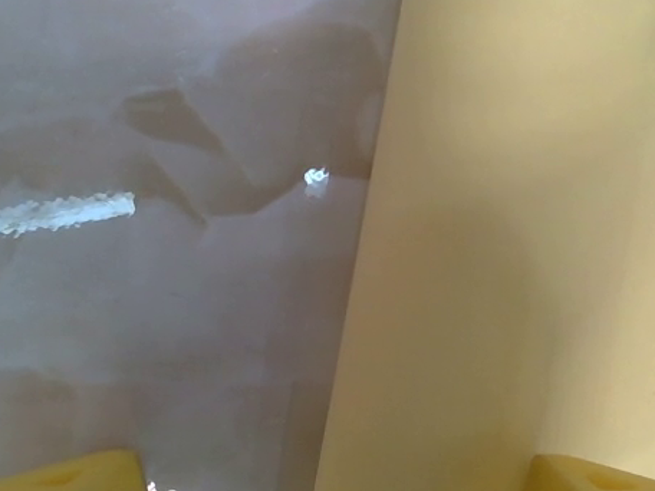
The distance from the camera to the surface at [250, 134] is 8.9 cm.
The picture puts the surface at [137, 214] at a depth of 8.7 cm.
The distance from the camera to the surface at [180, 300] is 9.1 cm.
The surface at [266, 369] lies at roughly 9.5 cm from the camera.
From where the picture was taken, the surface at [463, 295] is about 9.4 cm away.
